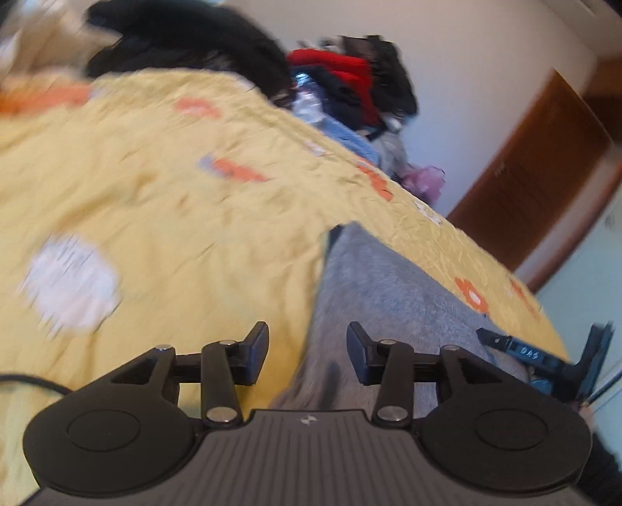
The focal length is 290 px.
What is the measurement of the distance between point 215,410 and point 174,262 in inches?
5.68

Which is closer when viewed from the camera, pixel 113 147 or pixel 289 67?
pixel 113 147

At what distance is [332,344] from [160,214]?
0.528 ft

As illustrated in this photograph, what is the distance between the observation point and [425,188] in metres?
2.011

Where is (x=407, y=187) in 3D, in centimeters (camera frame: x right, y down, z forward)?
(74.3, -52.9, 203.3)

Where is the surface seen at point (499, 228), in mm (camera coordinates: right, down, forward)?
(1720, -267, 2188)

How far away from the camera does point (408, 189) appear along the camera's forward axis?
2.035 meters

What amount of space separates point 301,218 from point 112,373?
0.259 meters

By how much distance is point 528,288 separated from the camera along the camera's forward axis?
1.293 meters

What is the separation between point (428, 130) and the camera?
2.076 meters

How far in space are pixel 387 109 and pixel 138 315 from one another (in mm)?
1980

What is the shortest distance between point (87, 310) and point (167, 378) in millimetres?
93

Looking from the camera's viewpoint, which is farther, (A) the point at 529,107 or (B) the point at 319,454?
(A) the point at 529,107

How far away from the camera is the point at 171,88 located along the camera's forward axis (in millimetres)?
406

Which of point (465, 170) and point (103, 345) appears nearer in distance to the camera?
point (103, 345)

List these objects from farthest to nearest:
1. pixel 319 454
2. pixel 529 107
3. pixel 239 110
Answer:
pixel 529 107, pixel 239 110, pixel 319 454

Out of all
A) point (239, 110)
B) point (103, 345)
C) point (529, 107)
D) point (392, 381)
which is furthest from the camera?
point (529, 107)

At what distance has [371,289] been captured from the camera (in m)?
0.253

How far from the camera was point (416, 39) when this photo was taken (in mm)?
1737

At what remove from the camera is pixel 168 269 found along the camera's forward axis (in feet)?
0.579

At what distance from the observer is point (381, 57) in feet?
5.055

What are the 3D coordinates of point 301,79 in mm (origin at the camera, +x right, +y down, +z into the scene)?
(-35, -1052, 1487)

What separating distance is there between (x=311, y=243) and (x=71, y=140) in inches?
10.80
